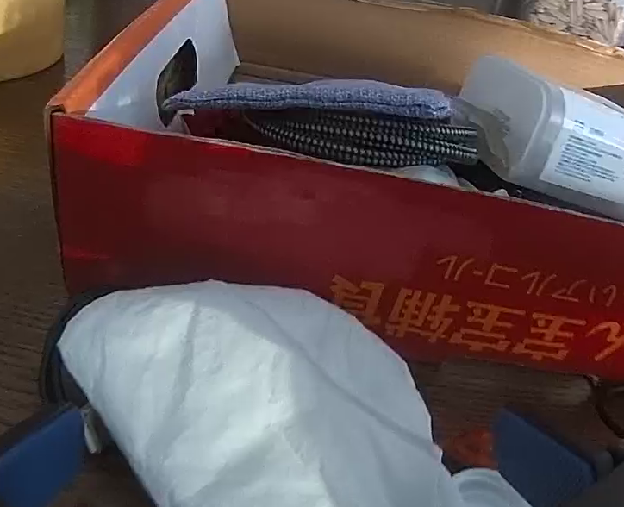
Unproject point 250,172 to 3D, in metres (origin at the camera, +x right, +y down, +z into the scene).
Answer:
(-0.017, -0.022, 0.172)

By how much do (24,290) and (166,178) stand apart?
3.10 inches

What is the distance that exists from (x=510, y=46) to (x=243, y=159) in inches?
10.16

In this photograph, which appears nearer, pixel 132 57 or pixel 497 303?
pixel 497 303

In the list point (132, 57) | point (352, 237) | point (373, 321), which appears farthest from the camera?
point (132, 57)

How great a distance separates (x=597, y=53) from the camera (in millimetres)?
359

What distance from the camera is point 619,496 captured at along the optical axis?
0.08 metres

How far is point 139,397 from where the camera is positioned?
0.15 meters

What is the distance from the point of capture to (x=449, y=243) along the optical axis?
0.592 ft

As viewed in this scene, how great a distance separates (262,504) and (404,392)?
2.04 inches

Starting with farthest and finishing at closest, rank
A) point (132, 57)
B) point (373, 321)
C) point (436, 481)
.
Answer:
point (132, 57) → point (373, 321) → point (436, 481)

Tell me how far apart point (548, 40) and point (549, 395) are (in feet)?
0.79

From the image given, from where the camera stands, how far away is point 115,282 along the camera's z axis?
0.20 meters

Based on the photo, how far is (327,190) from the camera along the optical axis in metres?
0.17

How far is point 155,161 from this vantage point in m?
0.17

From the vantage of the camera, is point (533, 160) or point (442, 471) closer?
point (442, 471)

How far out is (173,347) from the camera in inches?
6.50

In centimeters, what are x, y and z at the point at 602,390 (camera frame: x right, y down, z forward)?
(10.5, 4.9, 21.3)

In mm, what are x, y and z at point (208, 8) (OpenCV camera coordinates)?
(-55, -131, 323)

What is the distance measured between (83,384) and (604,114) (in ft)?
0.67

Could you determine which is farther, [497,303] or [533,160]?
[533,160]

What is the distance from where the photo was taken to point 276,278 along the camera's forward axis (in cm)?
19.6

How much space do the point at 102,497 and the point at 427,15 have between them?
0.31 meters
